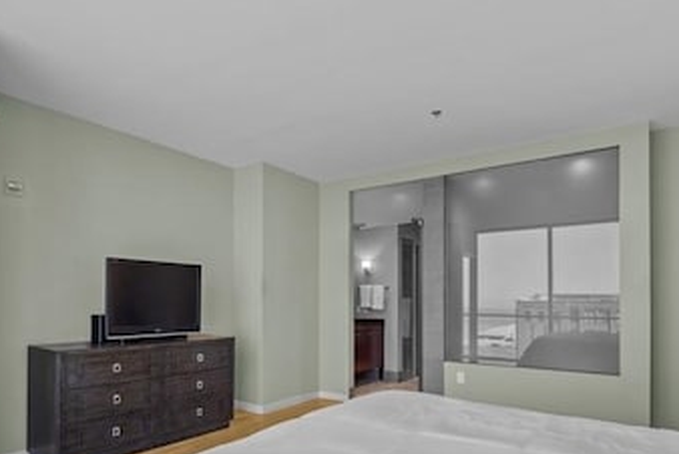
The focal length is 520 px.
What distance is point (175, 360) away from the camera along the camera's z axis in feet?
12.9

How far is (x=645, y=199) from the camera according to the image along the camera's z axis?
461 cm

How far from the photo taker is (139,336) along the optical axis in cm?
386

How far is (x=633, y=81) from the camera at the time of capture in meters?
3.83

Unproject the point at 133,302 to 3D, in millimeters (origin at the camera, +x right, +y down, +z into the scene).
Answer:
(-1649, 600, 3842)

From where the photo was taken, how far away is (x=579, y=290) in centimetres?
477

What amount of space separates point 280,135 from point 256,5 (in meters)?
1.97

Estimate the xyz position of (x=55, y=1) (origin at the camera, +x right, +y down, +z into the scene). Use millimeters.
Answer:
(-1365, -1065, 2418)

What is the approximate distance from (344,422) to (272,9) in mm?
1960

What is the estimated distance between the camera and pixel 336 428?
76.8 inches

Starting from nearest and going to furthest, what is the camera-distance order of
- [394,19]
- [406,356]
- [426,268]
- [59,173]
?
[394,19]
[59,173]
[426,268]
[406,356]

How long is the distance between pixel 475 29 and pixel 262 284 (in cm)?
303

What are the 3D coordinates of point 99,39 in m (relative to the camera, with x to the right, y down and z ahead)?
(-1.32, -1.01, 2.78)

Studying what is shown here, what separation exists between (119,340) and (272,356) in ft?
5.95

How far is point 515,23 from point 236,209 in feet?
10.7

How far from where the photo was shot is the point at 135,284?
3.88 m

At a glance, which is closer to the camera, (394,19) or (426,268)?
(394,19)

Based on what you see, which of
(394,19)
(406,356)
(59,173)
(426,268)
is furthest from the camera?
(406,356)

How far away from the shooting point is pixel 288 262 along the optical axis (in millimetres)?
5575

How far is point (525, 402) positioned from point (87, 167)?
429 cm

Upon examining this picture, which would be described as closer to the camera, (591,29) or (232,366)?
(591,29)

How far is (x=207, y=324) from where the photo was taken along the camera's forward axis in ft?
16.2
